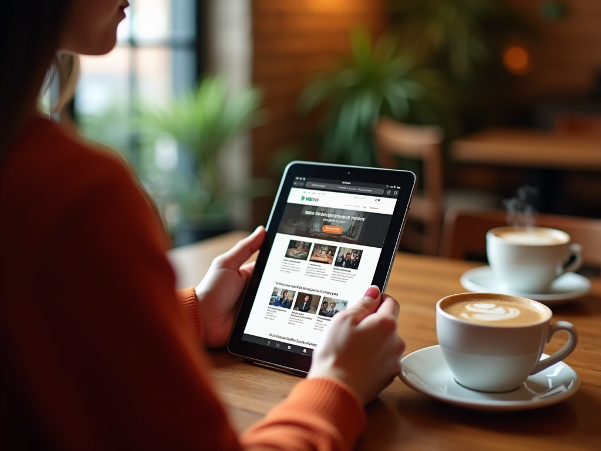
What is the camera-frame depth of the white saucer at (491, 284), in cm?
120.1
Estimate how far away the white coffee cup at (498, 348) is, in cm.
74.1
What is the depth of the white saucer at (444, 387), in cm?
77.0
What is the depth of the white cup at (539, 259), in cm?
115.9
